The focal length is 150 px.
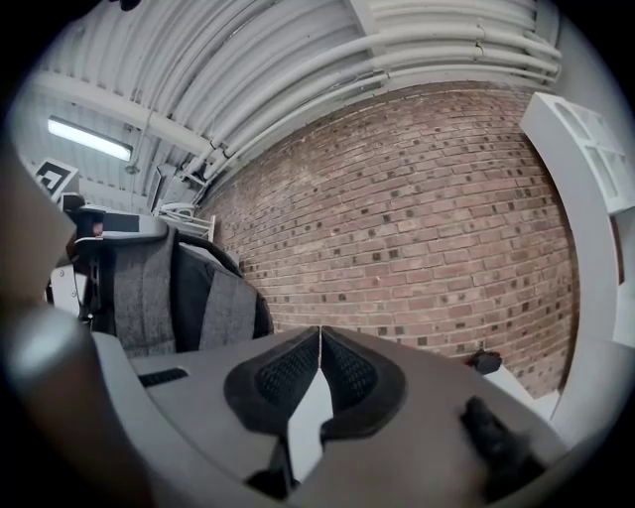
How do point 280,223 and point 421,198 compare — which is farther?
point 280,223

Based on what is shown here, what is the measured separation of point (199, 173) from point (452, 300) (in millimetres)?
2584

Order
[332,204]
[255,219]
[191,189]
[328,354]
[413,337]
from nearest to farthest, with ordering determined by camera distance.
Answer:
[328,354], [413,337], [332,204], [255,219], [191,189]

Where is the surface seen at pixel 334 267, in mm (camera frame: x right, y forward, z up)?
(74, 786, -68)

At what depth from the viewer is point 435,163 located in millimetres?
590

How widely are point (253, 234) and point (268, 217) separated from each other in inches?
7.76

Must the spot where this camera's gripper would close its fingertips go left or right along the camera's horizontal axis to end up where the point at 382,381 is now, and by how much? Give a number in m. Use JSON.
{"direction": "right", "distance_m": 0.031}

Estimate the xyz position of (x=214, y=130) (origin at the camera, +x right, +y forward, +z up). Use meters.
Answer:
(-1.189, 1.179, 1.391)

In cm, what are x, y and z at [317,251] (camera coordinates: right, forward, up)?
(-2.2, 84.9, 1.7)

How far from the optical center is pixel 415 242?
2.016 ft

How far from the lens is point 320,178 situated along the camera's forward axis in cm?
90.4

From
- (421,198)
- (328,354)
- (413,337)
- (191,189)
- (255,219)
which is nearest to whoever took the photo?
(328,354)

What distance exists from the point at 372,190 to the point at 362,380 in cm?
82.9

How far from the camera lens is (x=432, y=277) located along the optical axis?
56.3cm

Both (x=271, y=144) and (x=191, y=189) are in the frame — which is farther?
(x=191, y=189)

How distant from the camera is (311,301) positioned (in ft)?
2.706

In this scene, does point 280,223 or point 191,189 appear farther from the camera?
point 191,189

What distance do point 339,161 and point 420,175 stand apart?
48.5cm

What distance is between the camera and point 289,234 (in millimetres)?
962

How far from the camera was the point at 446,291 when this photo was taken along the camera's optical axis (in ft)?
1.719

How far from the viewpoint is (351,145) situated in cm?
83.2

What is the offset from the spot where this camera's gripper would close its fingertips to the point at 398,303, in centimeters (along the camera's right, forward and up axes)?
(35.6, 51.0, -16.7)

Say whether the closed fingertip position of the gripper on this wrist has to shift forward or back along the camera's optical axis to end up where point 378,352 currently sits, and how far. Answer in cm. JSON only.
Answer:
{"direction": "back", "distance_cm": 3.9}

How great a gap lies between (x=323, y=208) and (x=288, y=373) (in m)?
0.863

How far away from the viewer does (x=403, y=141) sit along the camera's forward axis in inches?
26.63

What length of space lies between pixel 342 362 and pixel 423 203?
0.774 meters

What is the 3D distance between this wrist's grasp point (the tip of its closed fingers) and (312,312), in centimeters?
75.9
